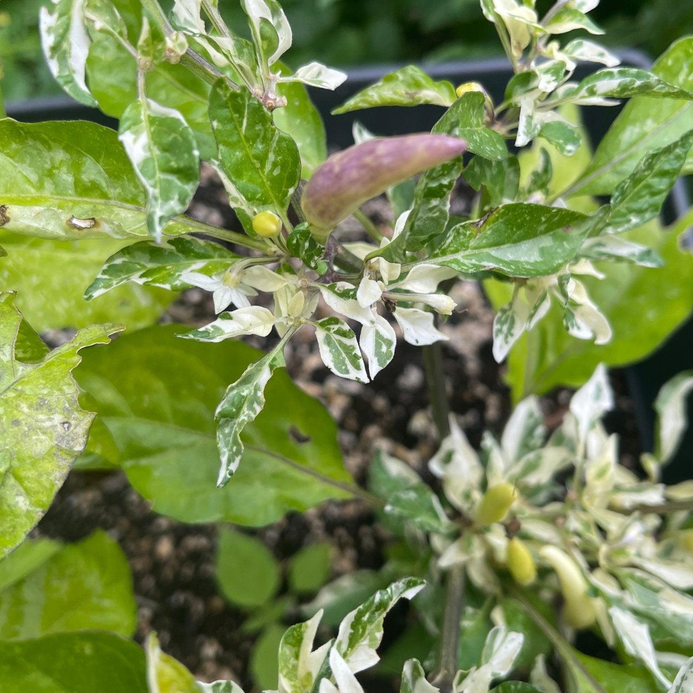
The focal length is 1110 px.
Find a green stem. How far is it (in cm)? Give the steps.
Position in the image: (437, 387)
Edge pixels: (430, 343), (443, 438)
Size in the image = √((443 − 430)² + (438 − 343)²) = 96 px
Physical size ≈ 3.0 cm
Distance from the camera = focal length × physical size ÷ size in the image = 1110 × 3.0 ÷ 96 = 34.7 cm
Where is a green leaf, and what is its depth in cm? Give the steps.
Position in the image: (182, 430)
Edge pixels: (82, 368), (349, 496)
Size in the image = √((349 − 82)² + (496 − 368)²) = 296 px
Physical size ≈ 8.9 cm
Distance from the camera = focal length × physical size ÷ size in the image = 1110 × 8.9 ÷ 296 = 33.4 cm
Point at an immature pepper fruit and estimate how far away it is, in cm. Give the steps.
Position in the image: (368, 175)
Edge pixels: (302, 209), (463, 139)
Size in the image = √((463 − 302)² + (209 − 139)²) = 176 px
Physical size ≈ 3.6 cm
Distance from the camera = focal length × physical size ÷ size in the image = 1110 × 3.6 ÷ 176 = 22.7 cm
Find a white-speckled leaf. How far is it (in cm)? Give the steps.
Position in the image: (161, 159)
Edge pixels: (146, 97), (159, 242)
Size in the image = √((159 − 146)² + (242 − 97)²) = 146 px
Physical size ≈ 3.0 cm
Distance from the camera = focal length × physical size ÷ size in the image = 1110 × 3.0 ÷ 146 = 22.8 cm
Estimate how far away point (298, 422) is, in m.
0.36
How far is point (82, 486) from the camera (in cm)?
47.3
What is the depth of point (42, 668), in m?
0.24
